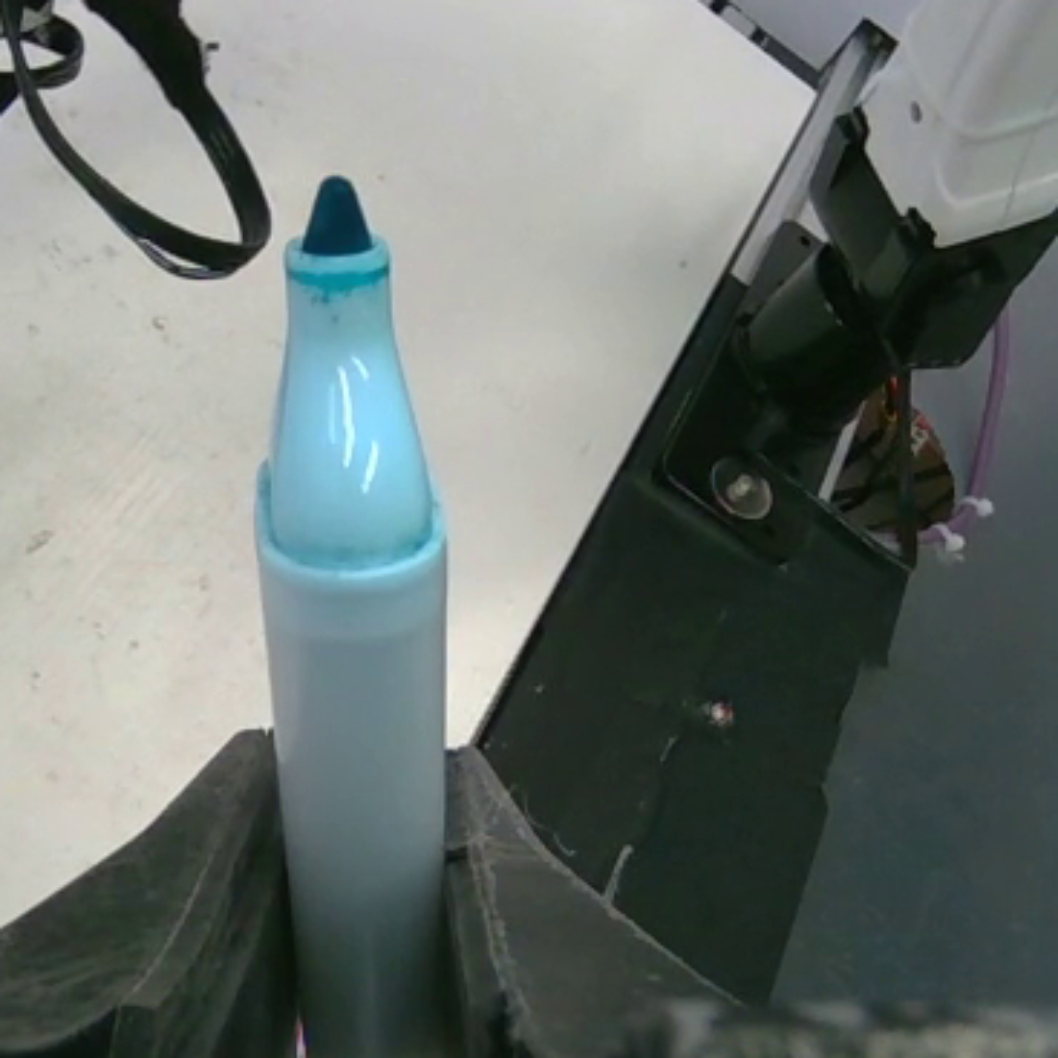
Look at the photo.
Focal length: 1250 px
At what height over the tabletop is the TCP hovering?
0.235 m
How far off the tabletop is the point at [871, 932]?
0.000 m
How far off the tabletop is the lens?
0.367 m
